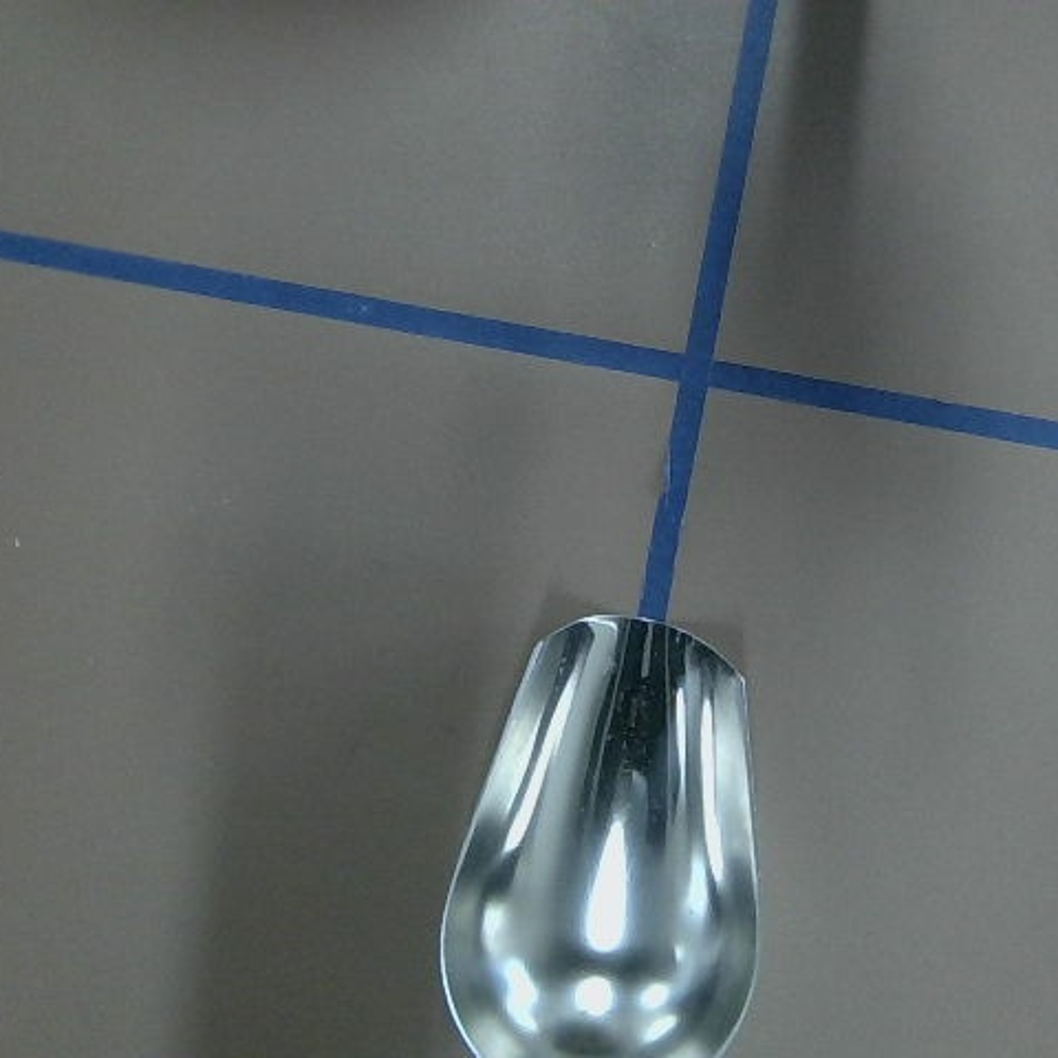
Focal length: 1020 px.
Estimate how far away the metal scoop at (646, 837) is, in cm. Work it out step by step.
Physical span ≈ 9.1 cm
Opposite edges: (468, 837), (752, 837)
Span in the image = 752 - 468 = 284 px
Depth = focal length * physical span / span in the image = 1020 * 9.1 / 284 = 32.7 cm
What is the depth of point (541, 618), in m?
0.351
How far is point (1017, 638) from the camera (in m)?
0.354
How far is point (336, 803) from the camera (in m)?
0.346
